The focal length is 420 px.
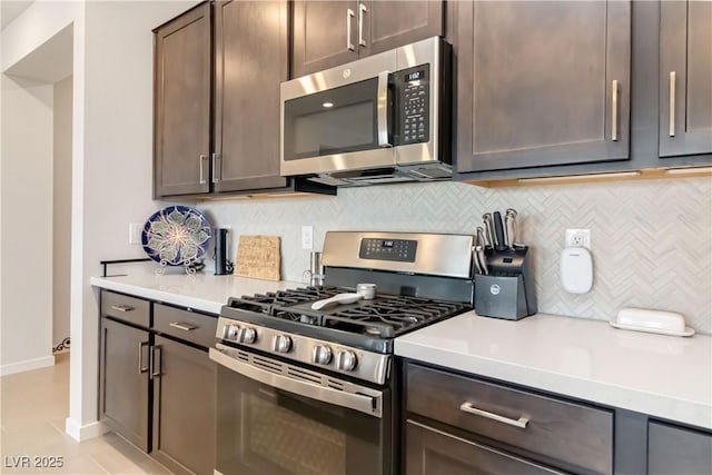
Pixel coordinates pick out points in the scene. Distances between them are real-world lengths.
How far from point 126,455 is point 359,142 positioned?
213 centimetres

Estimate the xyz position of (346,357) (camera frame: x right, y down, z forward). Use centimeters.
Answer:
(-3, 35, 120)

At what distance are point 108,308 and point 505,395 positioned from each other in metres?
2.28

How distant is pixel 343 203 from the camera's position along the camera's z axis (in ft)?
6.98

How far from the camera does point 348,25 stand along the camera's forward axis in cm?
166

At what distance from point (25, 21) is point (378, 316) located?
3.78 meters

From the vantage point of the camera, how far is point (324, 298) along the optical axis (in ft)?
5.56

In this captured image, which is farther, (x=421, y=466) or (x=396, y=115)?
(x=396, y=115)

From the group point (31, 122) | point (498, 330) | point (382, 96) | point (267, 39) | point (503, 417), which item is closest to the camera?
point (503, 417)

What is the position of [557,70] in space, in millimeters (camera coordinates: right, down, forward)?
(595, -492, 1229)

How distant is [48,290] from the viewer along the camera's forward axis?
380 centimetres

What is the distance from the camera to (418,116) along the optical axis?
1450 mm

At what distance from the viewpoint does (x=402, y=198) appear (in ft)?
6.23

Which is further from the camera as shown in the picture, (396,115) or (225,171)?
(225,171)

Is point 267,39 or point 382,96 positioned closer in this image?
point 382,96

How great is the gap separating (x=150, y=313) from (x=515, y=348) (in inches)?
69.1

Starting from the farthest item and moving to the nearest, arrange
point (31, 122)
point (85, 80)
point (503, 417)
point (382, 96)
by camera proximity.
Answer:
point (31, 122), point (85, 80), point (382, 96), point (503, 417)

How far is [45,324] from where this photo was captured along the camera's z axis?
3.76m

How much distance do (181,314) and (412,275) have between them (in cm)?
106

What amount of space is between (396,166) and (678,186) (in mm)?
892

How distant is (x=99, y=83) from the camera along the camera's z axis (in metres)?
2.54

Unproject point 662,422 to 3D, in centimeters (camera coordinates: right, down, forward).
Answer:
(60, 36, 82)

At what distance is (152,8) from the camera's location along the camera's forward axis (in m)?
2.77
